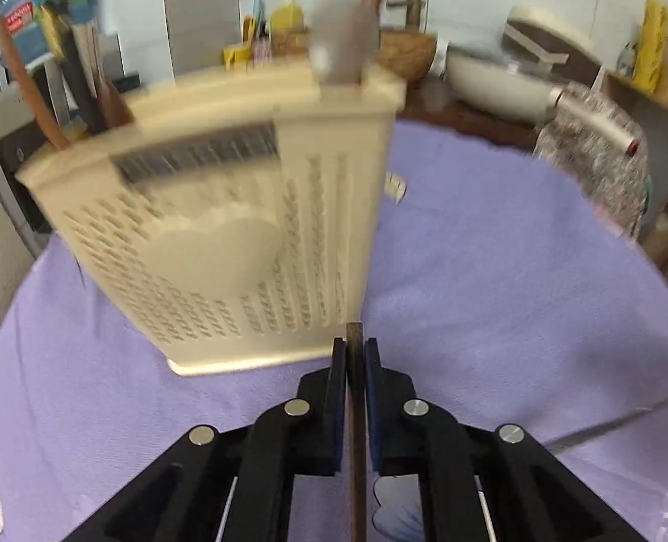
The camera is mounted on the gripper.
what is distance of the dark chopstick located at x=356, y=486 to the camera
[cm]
About 9 centimeters
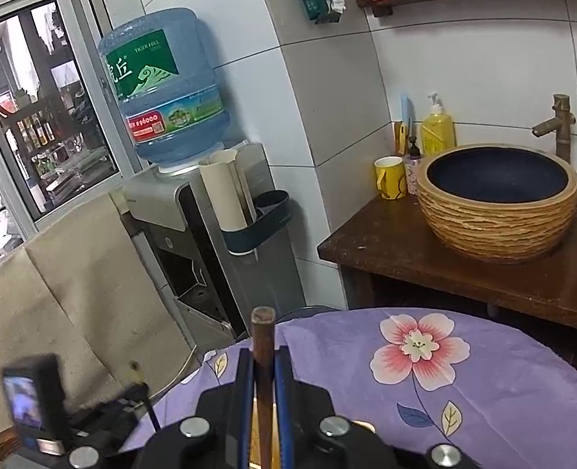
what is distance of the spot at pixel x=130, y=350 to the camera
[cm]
About 108 centimeters
